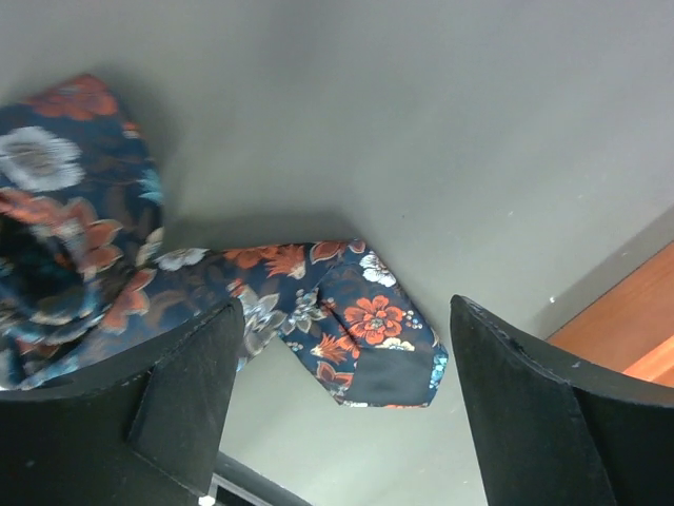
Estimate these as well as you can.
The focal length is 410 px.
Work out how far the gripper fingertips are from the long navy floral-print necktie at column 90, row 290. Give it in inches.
3.7
